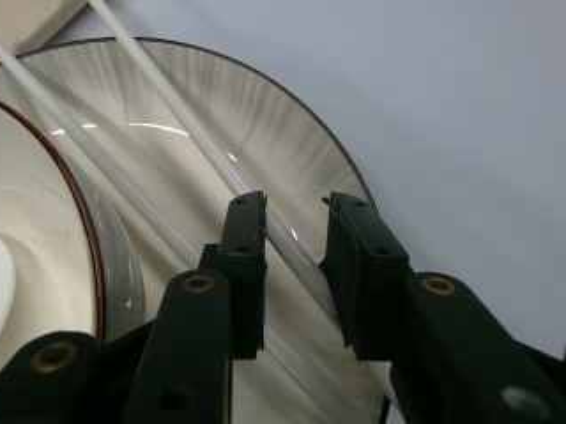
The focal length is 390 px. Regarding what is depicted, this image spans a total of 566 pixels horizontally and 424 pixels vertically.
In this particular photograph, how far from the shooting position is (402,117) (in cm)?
16.3

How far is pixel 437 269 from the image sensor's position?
14.4cm

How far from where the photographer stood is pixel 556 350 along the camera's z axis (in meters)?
0.138

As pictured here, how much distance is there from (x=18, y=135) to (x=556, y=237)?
17.7cm

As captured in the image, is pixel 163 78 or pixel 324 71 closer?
pixel 163 78

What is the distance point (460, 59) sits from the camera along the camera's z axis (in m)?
0.172

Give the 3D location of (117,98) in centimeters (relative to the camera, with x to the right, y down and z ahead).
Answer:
(-6.3, -4.4, 14.4)

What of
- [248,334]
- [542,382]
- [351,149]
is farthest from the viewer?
[351,149]

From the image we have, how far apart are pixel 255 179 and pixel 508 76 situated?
0.120 m

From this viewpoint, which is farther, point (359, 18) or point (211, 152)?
point (359, 18)

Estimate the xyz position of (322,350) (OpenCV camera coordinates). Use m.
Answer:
(0.012, 0.043, 0.121)

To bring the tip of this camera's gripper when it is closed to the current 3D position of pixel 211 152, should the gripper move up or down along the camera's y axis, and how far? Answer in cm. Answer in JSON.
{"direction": "up", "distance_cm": 2.9}

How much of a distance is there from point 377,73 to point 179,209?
0.338ft

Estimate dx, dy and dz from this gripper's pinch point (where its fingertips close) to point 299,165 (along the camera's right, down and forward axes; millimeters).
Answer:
(3, -22, 19)

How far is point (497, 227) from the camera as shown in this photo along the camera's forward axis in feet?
0.493

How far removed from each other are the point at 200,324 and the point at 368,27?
0.163 metres

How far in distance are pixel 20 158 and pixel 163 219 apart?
2.11 inches

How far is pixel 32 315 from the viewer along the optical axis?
129 millimetres

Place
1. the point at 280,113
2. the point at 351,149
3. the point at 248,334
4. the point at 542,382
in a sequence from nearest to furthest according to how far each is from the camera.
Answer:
the point at 542,382 → the point at 248,334 → the point at 280,113 → the point at 351,149

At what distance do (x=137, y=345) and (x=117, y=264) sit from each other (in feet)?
0.063

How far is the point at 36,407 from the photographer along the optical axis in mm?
47

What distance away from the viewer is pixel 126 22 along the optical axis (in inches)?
6.90

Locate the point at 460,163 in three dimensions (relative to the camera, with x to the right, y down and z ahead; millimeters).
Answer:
(71, -19, 157)

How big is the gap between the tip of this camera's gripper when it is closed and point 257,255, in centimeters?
3.9

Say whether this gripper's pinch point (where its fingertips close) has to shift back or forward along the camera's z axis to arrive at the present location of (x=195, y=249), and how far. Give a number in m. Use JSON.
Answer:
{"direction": "forward", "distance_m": 0.023}

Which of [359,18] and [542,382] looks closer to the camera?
[542,382]

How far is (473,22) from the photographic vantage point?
0.178 metres
